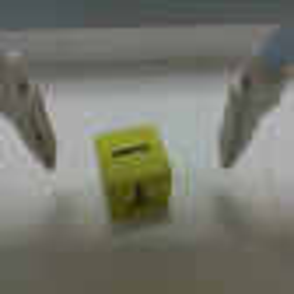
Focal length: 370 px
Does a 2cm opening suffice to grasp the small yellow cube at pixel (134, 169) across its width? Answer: nope
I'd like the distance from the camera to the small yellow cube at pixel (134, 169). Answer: Seen from the camera, the small yellow cube at pixel (134, 169) lies at a depth of 17.6cm.
